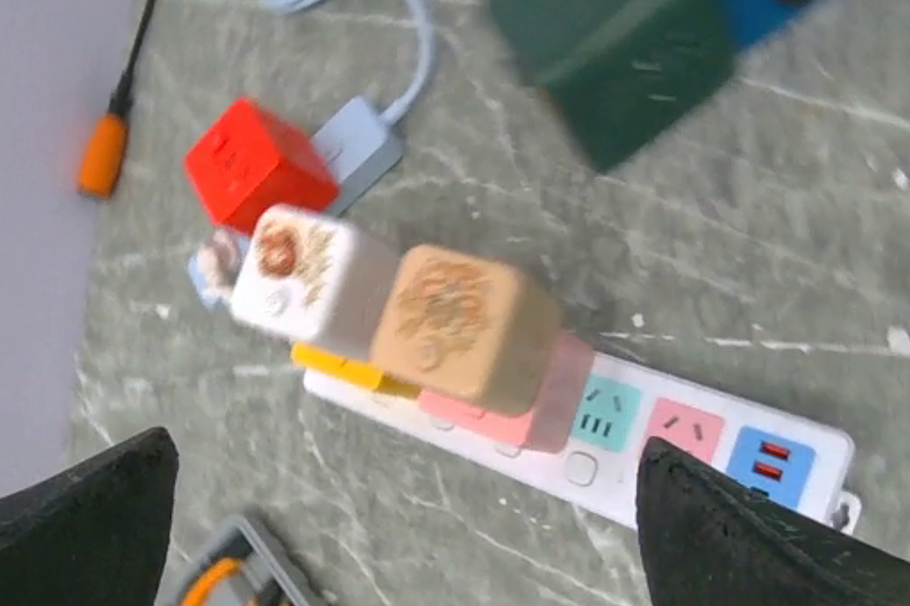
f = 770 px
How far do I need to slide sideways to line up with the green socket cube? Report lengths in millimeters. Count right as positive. +54
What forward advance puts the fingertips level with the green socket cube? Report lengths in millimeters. 143
